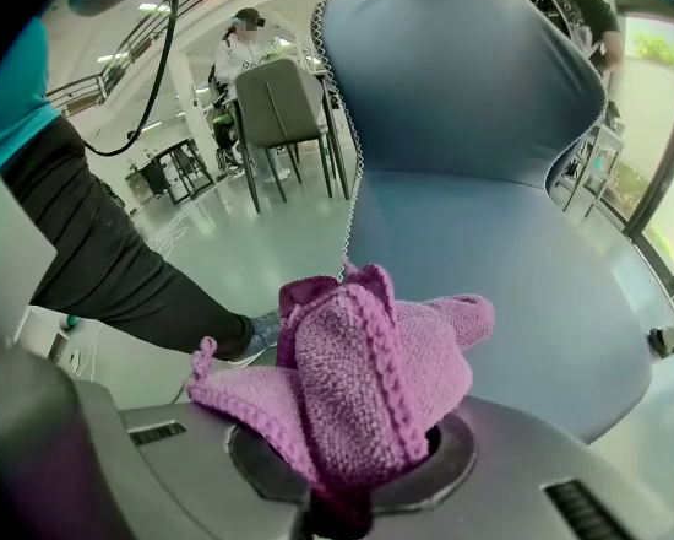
### How much distance lies between the spot at pixel (392, 141) and the spot at pixel (391, 242), point to point, in centimetres?
18.1

### Depth to the spot at pixel (359, 141), please. I need it in centimetres.
26.4

### For the spot at pixel (194, 205) and the spot at pixel (319, 206), whose distance to the camera is larger?
spot at pixel (194, 205)

### I need the actual distance from the spot at pixel (319, 206) to the spot at pixel (498, 233), not the on-screen one. I need it in centimetres.
111.0

### Let me know the depth of the spot at pixel (392, 141). I need it in centimetres.
25.1

### Please compare the spot at pixel (498, 233) and the spot at pixel (256, 287) and say which is nearer to the camera.
spot at pixel (498, 233)

### Estimate the distance from the camera to the spot at pixel (391, 242). I need it in centimetres.
19.7

### How far from the spot at pixel (194, 205) is the spot at pixel (359, 141), in centimetres?
247.1

